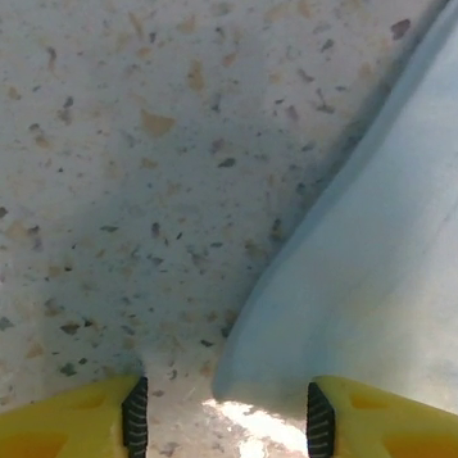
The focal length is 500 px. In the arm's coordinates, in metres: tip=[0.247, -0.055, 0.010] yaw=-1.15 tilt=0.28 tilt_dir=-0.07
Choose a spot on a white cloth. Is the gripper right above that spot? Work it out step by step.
White cloth: at (456, 275)
Spot straight below the gripper: (226, 396)
Offset right in the picture ≈ 0.043 m
Offset up in the picture ≈ 0.022 m
Picture right, in the arm's axes = (cos(yaw), sin(yaw)) = (cos(-1.15), sin(-1.15)) = (0.408, -0.913)
Picture up, in the arm's axes = (-sin(yaw), cos(yaw)) = (0.913, 0.408)
Move = offset right × picture right + offset up × picture up = 0.043 × (0.408, -0.913) + 0.022 × (0.913, 0.408) = (0.038, -0.030) m
New position = tip + move = (0.247, -0.055) + (0.038, -0.030) = (0.285, -0.085) m
Distance to move = √(0.038² + (-0.030)²) = 0.048 m
Lined up (within 0.02 m)? 0.048 ≥ 0.02, so no
